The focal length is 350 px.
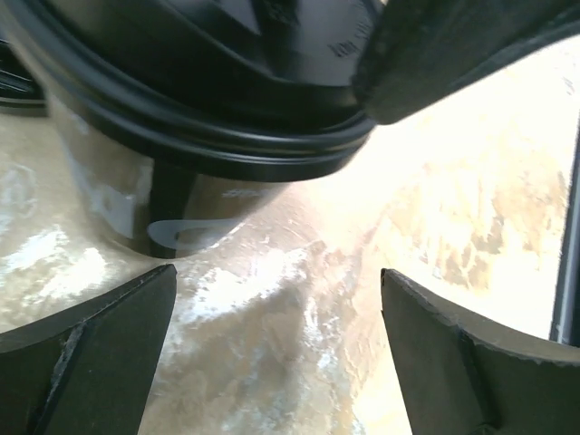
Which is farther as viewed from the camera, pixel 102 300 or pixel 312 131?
pixel 102 300

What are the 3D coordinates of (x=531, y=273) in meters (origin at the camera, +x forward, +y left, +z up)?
(0.276, -0.186, -0.042)

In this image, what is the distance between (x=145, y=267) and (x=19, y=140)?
0.069 m

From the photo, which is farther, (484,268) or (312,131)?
(484,268)

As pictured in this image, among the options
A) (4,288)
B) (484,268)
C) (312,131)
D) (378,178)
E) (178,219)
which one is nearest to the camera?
(312,131)

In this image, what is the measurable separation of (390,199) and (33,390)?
19.5 cm

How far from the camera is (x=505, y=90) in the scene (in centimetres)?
31.5

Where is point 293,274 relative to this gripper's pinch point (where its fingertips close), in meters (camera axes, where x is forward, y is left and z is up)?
(0.032, -0.007, -0.003)

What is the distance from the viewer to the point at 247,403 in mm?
157

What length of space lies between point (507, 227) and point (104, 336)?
283 mm

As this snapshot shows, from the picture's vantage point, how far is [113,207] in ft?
0.309

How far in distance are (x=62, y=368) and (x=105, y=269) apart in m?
0.072

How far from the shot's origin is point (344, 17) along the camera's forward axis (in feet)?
0.269

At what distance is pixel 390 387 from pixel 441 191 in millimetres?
134

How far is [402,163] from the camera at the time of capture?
23.4cm

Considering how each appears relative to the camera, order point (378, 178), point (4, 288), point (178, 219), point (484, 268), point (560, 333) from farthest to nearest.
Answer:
1. point (560, 333)
2. point (484, 268)
3. point (378, 178)
4. point (4, 288)
5. point (178, 219)

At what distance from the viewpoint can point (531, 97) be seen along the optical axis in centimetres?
33.5

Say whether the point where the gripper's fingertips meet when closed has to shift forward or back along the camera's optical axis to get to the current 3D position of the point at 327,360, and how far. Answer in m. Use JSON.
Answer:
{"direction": "forward", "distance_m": 0.031}

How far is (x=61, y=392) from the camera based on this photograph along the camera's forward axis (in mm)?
76

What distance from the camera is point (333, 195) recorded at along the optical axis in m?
0.202

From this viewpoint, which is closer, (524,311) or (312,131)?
(312,131)

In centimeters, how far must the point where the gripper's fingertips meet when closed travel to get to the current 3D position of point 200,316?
3.9

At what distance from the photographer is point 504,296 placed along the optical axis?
0.835ft

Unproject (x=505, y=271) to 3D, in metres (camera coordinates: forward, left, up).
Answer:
(0.261, -0.156, -0.038)

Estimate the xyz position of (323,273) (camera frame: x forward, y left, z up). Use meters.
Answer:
(0.189, -0.015, -0.028)

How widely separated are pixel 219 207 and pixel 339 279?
0.391 ft

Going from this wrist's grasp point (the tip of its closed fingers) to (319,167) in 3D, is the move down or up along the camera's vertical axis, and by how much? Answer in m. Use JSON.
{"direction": "up", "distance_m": 0.035}
